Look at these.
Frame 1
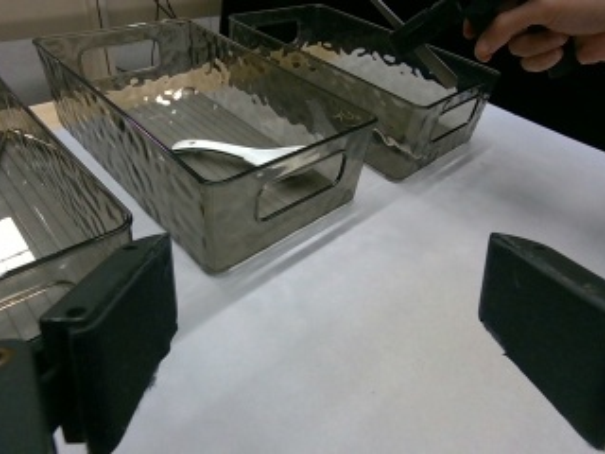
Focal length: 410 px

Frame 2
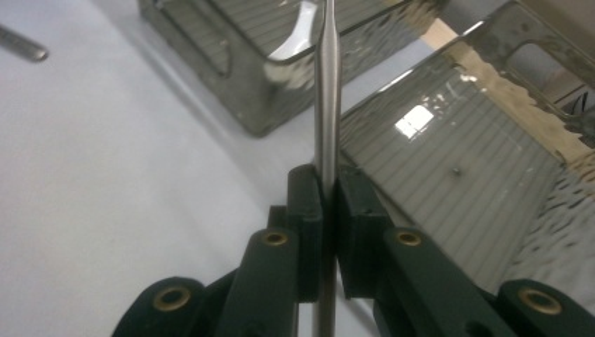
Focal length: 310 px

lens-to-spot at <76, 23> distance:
8.9 inches
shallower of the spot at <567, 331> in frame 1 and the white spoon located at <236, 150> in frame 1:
the spot at <567, 331> in frame 1
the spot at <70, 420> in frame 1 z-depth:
2.6 inches
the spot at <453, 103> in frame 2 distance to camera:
11.8 inches
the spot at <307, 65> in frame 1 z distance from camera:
15.5 inches
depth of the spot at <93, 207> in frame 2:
6.9 inches
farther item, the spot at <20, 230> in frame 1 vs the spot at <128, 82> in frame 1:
the spot at <128, 82> in frame 1
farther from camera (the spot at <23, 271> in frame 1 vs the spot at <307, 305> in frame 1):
the spot at <307, 305> in frame 1
